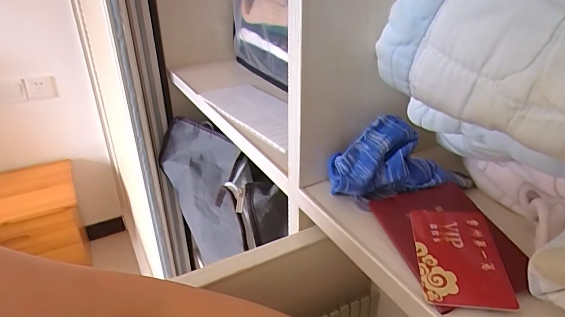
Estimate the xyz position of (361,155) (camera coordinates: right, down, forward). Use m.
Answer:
(0.067, -0.002, 0.330)

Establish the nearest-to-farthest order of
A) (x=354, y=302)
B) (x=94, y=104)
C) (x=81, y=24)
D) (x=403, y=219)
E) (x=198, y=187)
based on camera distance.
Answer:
(x=403, y=219), (x=354, y=302), (x=198, y=187), (x=81, y=24), (x=94, y=104)

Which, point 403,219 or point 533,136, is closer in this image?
point 533,136

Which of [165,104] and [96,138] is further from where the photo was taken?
[96,138]

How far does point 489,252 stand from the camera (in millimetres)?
271

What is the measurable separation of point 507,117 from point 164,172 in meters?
0.679

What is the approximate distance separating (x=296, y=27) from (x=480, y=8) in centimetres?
15.9

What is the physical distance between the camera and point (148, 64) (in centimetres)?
70.2

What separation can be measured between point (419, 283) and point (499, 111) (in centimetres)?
13.3

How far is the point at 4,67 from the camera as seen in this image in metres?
1.376

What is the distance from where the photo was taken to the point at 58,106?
148.5cm

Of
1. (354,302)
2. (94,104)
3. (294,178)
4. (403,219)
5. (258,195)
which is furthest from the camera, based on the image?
(94,104)

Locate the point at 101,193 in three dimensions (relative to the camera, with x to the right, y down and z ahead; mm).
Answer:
(-757, 145, 1632)

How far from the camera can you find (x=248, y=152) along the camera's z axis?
44.6 centimetres

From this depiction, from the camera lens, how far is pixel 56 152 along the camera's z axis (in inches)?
61.20

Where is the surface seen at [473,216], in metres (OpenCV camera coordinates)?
(0.146, 0.044, 0.298)

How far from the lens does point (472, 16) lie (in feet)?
0.561

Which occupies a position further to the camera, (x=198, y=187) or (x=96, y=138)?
(x=96, y=138)

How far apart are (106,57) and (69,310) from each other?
1.135 metres

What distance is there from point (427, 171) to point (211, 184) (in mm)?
442

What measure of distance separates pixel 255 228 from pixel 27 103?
1377mm

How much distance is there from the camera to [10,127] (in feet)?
4.843

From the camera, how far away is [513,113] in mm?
166
